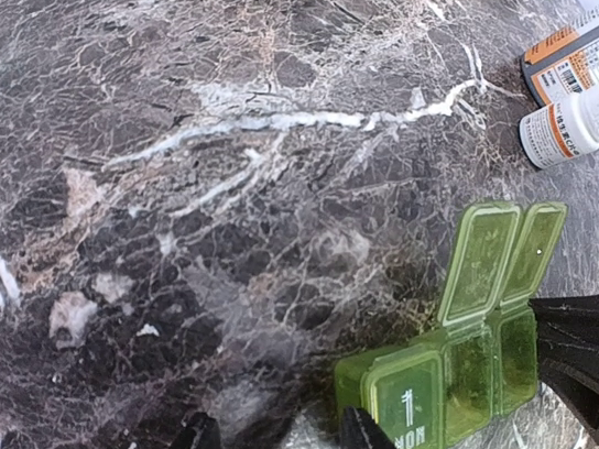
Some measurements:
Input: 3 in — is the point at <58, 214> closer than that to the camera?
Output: No.
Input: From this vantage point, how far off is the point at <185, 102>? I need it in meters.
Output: That's 0.114 m.
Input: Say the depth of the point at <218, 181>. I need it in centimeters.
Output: 11.3 cm, roughly.
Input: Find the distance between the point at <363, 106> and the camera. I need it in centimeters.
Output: I'd say 14.2 cm.
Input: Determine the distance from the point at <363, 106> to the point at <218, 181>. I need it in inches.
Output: Around 2.6 in.
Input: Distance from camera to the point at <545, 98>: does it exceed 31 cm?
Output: No.
